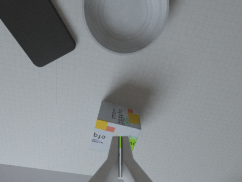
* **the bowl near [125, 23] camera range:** 21.9 cm
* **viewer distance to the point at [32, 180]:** 135.6 cm
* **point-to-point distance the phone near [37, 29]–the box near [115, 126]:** 18.1 cm
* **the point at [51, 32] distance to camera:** 22.2 cm
